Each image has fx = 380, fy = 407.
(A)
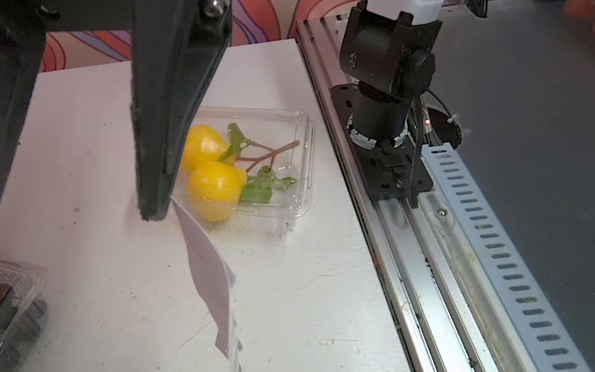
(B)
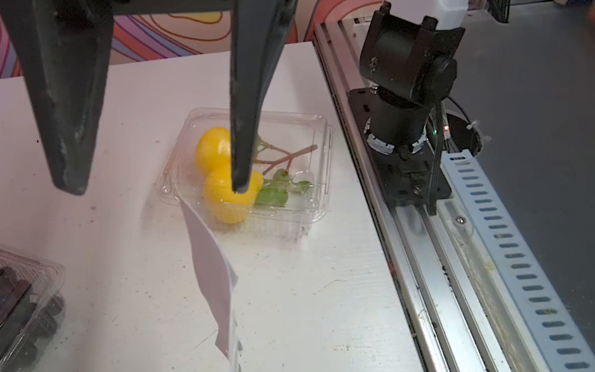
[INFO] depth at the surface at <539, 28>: 691 millimeters
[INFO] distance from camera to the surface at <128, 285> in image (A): 353 millimeters
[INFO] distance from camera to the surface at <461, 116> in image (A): 540 millimeters
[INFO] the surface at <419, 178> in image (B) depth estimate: 451 millimeters
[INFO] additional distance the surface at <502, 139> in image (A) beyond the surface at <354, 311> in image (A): 159 millimeters
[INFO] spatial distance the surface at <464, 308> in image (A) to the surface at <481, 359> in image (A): 43 millimeters
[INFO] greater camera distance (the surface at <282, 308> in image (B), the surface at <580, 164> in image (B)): the surface at <580, 164> in image (B)
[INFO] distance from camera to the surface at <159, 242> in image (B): 396 millimeters
